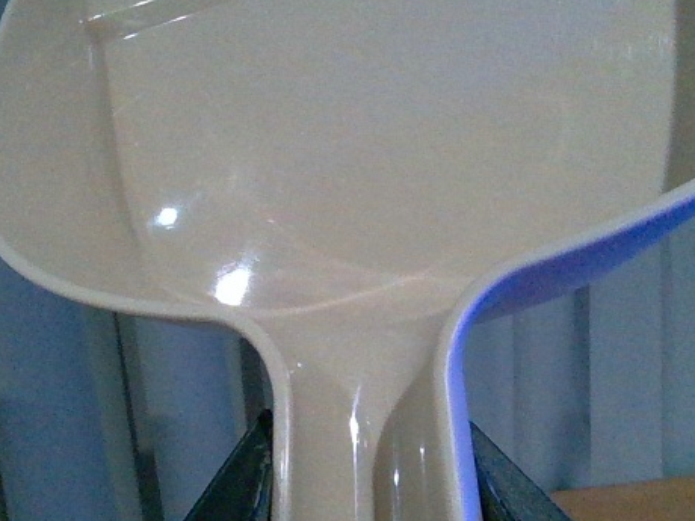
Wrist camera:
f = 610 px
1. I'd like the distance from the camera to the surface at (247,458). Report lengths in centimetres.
~8.2 cm
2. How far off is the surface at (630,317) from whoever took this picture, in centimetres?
~64.9 cm
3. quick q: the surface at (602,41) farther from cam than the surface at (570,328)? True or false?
false
